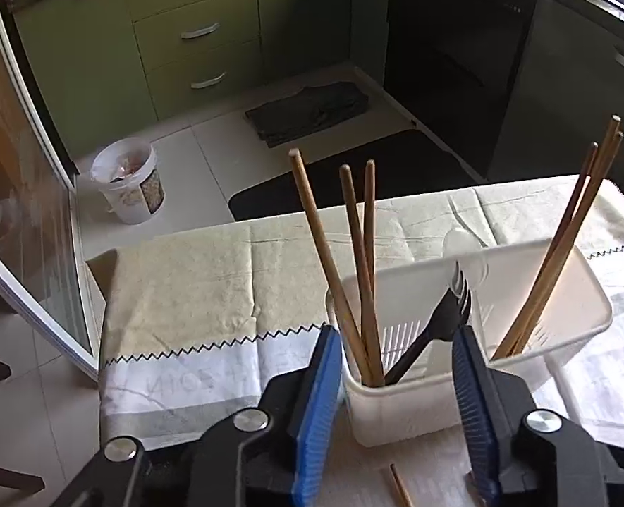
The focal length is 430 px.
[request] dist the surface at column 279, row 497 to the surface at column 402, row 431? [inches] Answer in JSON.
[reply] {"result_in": 9.0}
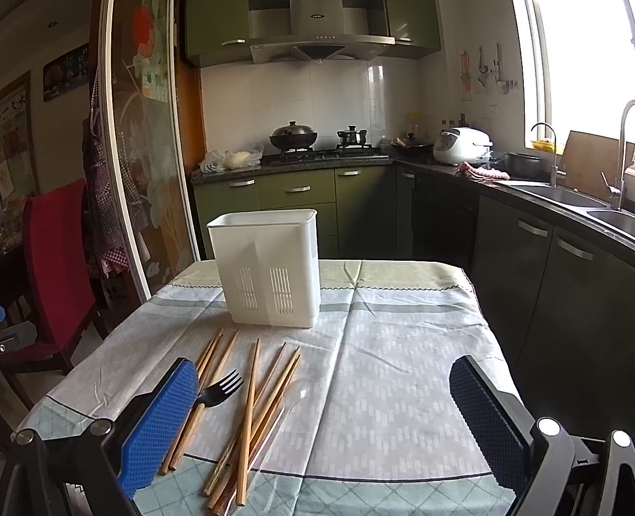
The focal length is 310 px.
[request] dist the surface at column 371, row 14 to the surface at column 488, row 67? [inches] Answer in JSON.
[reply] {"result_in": 40.1}
